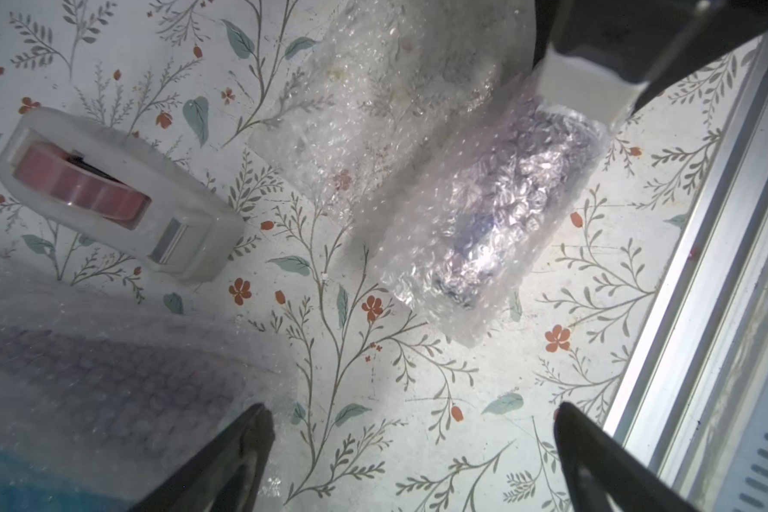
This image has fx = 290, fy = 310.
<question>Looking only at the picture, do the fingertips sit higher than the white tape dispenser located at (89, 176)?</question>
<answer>no</answer>
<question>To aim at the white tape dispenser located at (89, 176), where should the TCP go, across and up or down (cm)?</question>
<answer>left: 17.0 centimetres, then up: 5.3 centimetres</answer>
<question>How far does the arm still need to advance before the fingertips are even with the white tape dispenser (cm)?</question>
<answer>9.2 centimetres</answer>
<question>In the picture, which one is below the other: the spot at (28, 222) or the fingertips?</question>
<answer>the fingertips</answer>
